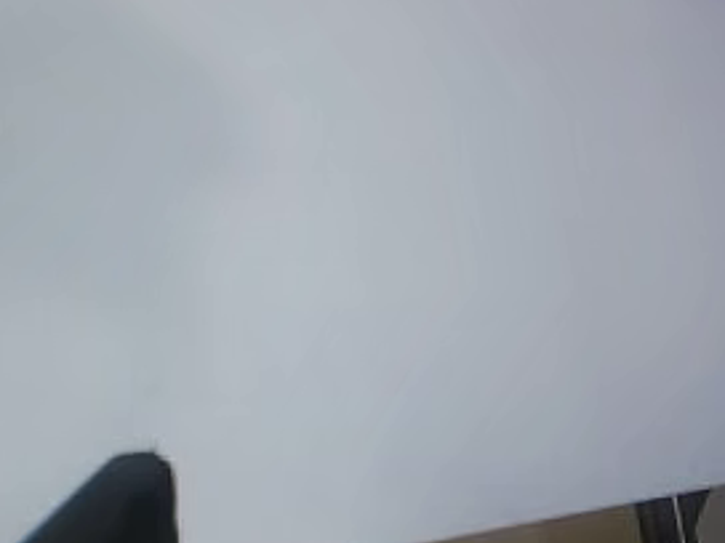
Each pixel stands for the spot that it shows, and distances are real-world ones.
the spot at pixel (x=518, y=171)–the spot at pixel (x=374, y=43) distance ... 0.04 metres
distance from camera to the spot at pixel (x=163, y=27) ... 0.30 metres
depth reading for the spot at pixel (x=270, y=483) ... 0.31 metres
